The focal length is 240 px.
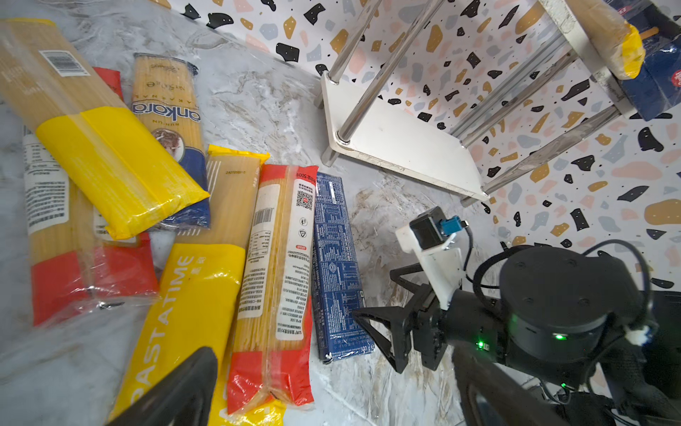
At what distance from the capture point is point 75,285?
200 millimetres

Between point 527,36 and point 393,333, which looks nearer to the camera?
point 393,333

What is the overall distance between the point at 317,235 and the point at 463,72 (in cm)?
70.7

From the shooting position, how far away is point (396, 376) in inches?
13.90

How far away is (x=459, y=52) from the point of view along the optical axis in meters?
0.663

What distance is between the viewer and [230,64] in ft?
1.514

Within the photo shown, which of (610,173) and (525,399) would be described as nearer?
(525,399)

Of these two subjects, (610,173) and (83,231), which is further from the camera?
(610,173)

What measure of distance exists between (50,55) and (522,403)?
45.4 cm

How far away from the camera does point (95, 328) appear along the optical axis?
0.725 feet

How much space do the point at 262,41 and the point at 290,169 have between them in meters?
0.396

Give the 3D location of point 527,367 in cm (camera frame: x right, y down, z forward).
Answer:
(16.2, 11.3, 20.1)

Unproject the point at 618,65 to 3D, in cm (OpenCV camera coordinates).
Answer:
(36.7, -19.3, 31.2)

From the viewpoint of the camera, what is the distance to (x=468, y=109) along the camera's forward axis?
33.43 inches

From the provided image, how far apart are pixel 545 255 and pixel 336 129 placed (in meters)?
0.348

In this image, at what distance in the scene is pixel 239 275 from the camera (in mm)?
273

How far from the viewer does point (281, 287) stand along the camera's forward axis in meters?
0.258

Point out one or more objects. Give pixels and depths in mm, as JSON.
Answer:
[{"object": "floor PASTATIME bag", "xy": [192, 295], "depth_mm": 240}]
